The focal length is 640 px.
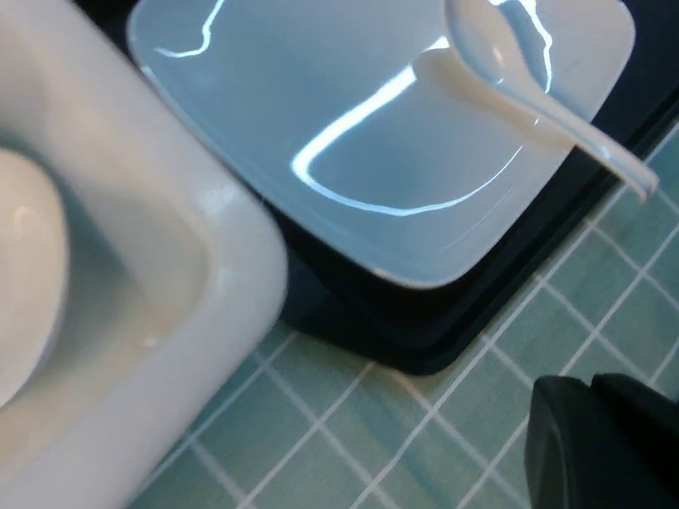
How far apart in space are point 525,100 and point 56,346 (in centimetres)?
28.9

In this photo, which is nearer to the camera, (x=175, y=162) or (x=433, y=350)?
(x=175, y=162)

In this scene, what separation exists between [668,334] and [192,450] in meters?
0.27

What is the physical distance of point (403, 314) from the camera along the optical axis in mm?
339

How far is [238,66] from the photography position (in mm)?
362

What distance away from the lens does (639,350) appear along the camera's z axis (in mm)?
360

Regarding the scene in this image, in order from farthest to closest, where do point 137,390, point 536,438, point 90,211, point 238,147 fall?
point 238,147
point 90,211
point 137,390
point 536,438

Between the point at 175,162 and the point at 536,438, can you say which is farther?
the point at 175,162

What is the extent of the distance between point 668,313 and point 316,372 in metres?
0.21

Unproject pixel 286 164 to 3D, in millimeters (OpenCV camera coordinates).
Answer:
(-29, -49, 348)

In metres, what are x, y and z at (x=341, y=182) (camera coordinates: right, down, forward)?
(0.001, -0.040, 0.350)

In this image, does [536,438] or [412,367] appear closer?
[536,438]

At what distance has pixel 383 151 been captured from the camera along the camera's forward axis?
36.0 centimetres

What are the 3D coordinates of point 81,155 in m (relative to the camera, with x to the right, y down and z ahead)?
(-0.097, -0.037, 0.240)

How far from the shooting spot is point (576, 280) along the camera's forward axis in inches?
14.41

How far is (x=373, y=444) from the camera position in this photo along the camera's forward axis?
1.054ft

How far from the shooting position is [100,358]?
31.1 cm

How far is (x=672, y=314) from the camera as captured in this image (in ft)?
1.21

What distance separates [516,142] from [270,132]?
5.58 inches

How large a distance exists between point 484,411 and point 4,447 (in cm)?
23.4

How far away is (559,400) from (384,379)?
9.08 inches

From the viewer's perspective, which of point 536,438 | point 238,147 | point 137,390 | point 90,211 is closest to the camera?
point 536,438

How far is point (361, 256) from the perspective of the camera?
323 mm
